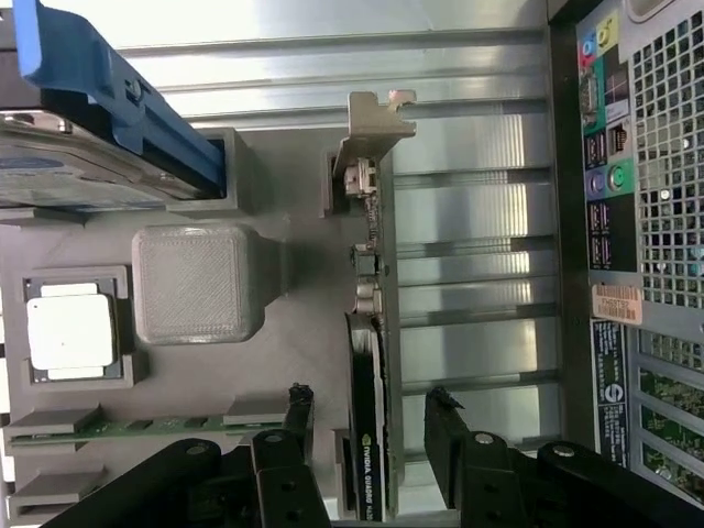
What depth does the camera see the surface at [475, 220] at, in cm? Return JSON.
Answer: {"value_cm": 25.0}
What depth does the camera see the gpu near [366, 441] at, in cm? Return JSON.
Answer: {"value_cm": 16.9}
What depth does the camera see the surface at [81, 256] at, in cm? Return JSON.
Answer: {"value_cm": 23.4}
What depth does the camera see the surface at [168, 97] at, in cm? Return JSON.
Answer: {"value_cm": 24.2}
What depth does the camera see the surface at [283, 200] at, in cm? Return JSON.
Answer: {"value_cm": 24.0}
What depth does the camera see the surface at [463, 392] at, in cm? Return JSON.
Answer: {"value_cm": 25.3}
